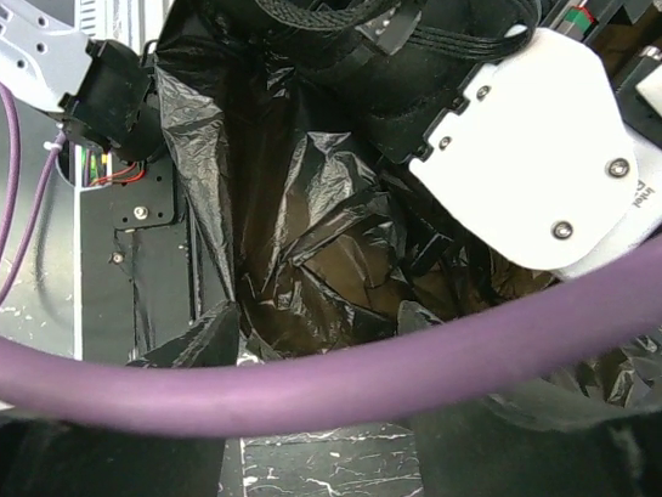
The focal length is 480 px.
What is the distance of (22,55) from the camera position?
13.17 inches

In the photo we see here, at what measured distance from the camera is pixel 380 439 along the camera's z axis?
0.445 metres

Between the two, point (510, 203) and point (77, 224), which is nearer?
point (510, 203)

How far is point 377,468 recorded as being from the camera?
0.441m

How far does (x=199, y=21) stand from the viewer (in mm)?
175

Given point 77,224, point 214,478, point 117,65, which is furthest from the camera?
point 77,224

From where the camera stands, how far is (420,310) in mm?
133

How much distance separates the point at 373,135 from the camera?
0.617 ft

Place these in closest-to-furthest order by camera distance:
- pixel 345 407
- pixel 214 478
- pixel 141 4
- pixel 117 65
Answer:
pixel 345 407 → pixel 214 478 → pixel 117 65 → pixel 141 4

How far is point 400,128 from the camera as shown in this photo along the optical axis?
0.586 ft

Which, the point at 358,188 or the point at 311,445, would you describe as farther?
the point at 311,445

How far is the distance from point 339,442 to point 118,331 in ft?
0.828

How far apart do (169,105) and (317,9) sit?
0.066m

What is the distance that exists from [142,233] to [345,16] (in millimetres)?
431

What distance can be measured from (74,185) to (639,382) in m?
0.549

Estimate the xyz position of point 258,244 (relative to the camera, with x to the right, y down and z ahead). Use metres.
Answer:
(-0.027, -0.001, 0.176)

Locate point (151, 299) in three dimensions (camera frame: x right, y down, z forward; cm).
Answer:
(-18.7, 5.3, 49.2)

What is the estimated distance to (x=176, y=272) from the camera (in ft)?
1.625

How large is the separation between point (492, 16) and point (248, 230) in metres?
0.110

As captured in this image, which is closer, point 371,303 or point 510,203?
point 510,203

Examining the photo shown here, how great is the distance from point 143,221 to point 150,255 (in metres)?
0.037

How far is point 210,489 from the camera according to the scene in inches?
4.34

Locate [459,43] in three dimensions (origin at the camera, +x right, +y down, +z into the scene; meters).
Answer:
(0.042, -0.068, 0.157)
